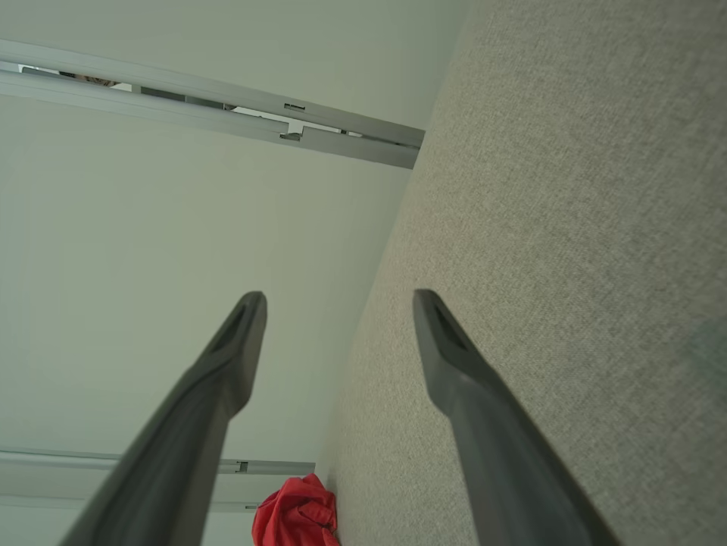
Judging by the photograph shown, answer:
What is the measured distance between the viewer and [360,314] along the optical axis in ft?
2.611

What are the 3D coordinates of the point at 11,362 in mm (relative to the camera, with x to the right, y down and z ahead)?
(-741, 191, 702)

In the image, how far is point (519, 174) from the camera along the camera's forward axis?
203mm

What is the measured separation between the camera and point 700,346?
119 millimetres

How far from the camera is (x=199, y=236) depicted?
0.654m

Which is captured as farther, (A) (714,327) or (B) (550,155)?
(B) (550,155)

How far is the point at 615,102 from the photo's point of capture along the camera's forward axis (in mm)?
156

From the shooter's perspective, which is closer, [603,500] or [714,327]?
[714,327]

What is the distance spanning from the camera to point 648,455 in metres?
0.129

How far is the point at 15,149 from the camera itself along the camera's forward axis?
0.517 metres

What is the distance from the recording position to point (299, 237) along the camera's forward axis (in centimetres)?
69.0

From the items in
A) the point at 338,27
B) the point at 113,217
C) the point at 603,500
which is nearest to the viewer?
the point at 603,500

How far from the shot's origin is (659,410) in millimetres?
127

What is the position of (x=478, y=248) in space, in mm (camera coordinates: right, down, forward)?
(68, -15, 228)

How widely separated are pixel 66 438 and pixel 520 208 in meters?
1.116

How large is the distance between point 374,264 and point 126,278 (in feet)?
1.571

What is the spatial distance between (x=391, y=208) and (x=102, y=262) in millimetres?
544

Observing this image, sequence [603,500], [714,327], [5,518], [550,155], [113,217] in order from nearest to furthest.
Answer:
[714,327] < [603,500] < [550,155] < [113,217] < [5,518]

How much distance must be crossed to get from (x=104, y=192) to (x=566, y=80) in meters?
0.665

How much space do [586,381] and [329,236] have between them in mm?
578

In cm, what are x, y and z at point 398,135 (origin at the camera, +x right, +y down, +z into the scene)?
(5.9, -23.0, 63.1)

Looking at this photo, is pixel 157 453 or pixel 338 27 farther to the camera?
pixel 338 27

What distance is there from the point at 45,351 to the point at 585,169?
953mm
